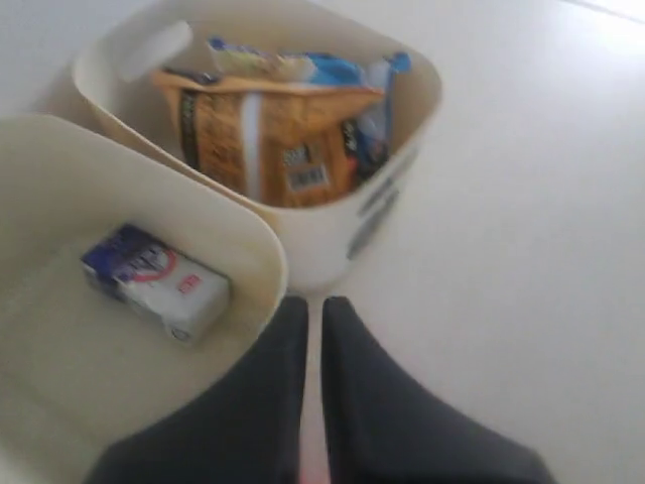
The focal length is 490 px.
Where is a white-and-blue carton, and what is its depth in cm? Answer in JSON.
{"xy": [157, 279], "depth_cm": 36.5}
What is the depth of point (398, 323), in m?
0.391
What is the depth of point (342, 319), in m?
0.104
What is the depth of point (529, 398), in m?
0.358
